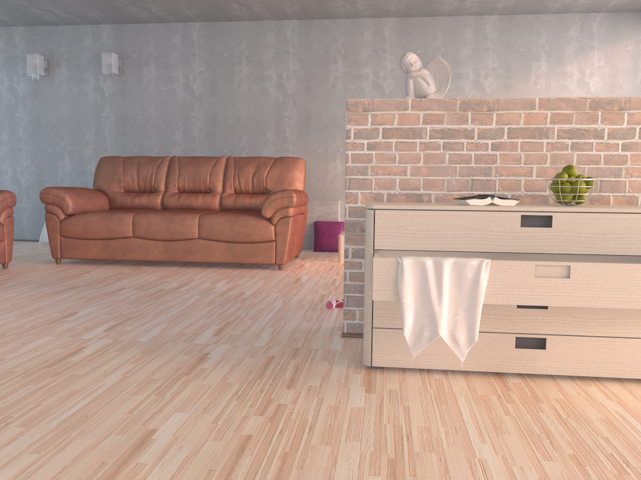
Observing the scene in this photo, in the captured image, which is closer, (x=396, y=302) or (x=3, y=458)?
(x=3, y=458)

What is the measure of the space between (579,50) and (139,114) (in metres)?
4.76

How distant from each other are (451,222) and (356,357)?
665 mm

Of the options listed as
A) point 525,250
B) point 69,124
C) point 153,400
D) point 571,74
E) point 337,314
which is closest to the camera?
point 153,400

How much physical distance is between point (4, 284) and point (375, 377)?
2.93 meters

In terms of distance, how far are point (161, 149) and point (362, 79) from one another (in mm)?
2373

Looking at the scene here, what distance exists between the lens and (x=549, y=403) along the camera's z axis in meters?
1.75

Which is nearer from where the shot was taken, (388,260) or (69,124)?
(388,260)

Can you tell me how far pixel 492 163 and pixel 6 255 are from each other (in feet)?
12.5

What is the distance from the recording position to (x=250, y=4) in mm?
5494

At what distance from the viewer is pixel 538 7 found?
5.48 m

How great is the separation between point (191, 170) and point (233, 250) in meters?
1.15

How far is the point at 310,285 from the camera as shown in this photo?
12.5 ft

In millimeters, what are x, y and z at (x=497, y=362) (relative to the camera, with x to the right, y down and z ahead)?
(632, 438, 1985)

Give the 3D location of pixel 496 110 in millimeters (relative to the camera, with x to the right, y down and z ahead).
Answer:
(744, -548, 2342)

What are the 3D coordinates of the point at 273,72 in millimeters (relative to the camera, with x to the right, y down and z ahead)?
(-509, -1828, 6062)

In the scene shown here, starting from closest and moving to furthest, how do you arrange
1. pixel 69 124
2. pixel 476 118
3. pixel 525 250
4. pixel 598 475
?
pixel 598 475, pixel 525 250, pixel 476 118, pixel 69 124

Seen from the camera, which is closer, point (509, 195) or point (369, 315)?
point (369, 315)

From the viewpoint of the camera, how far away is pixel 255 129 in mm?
6143

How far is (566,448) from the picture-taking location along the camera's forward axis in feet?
4.75

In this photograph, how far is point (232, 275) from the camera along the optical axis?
4.19 m

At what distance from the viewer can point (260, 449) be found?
143cm

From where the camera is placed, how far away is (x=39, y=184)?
6.49 m
